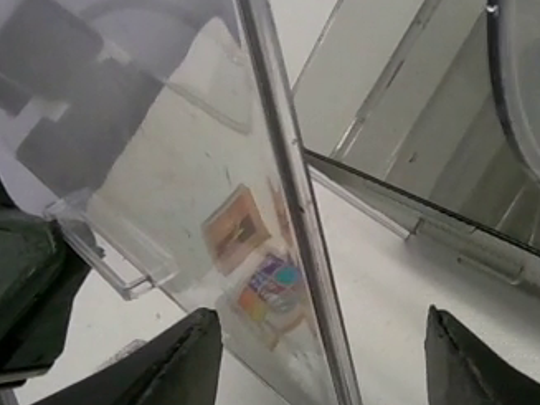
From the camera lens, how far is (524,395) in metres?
0.09

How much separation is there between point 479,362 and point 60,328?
0.19m

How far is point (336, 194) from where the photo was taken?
55.5 centimetres

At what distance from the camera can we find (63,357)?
0.76m

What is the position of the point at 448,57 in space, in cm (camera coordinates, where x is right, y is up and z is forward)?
(12.2, 9.9, 43.7)

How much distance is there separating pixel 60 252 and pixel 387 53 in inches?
10.35

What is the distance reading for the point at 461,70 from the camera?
44.9 centimetres

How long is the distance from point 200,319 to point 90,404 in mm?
44

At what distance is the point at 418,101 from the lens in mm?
441

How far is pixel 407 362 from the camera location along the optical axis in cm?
43.7

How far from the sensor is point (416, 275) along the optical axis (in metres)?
0.46

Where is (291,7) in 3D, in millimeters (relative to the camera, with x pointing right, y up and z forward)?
(25, 208, 712)

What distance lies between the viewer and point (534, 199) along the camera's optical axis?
413 millimetres

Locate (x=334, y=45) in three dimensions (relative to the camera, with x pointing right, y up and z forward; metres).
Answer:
(0.039, 0.092, 0.386)

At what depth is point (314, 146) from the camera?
0.41 meters

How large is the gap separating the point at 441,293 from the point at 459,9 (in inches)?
7.51
